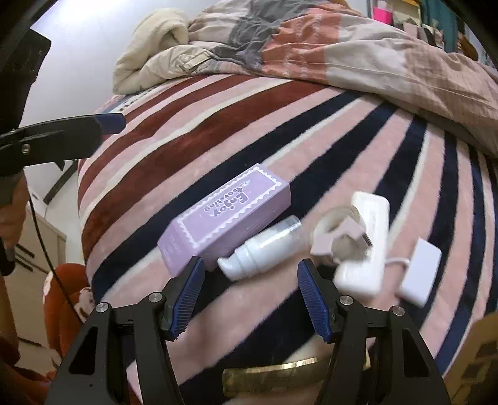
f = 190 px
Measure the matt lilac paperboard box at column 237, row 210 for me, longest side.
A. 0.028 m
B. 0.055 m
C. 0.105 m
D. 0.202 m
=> C. 0.105 m
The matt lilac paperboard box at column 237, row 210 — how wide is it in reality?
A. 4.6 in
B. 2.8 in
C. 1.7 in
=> C. 1.7 in
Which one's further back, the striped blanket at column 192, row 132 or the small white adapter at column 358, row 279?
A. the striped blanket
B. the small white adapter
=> A. the striped blanket
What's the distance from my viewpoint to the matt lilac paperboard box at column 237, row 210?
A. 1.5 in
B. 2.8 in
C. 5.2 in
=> C. 5.2 in
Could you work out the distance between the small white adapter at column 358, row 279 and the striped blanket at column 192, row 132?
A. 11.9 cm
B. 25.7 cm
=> B. 25.7 cm
